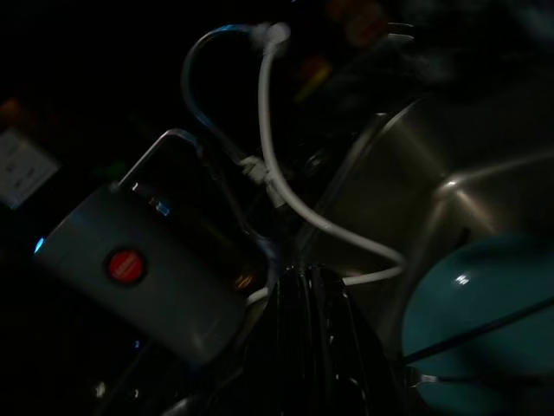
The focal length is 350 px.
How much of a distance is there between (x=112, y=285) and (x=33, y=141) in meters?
0.261

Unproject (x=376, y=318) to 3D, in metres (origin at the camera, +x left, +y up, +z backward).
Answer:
(-0.145, -0.158, -0.490)

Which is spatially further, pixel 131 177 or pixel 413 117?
pixel 413 117

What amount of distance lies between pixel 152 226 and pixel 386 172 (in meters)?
0.380

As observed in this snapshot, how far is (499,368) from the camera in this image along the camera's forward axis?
31.7 cm

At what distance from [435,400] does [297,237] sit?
27.0 centimetres

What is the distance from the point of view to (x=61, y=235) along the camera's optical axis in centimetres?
37.3

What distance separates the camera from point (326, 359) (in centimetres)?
6.8

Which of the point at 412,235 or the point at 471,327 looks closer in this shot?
the point at 471,327

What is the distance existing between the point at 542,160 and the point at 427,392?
398 millimetres

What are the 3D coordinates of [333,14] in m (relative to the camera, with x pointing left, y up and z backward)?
(-0.110, 0.356, -0.631)

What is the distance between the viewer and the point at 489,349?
0.334 meters

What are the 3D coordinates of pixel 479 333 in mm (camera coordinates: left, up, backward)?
(-213, -130, -352)

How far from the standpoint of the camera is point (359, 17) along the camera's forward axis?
2.058 feet

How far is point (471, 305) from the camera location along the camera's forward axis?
1.241 ft

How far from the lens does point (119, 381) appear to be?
1.599ft

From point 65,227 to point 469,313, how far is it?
1.479ft

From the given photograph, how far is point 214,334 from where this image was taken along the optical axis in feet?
1.404

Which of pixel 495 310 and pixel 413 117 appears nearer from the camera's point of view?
pixel 495 310

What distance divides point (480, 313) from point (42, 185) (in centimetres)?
57.9

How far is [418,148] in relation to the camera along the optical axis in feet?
1.950
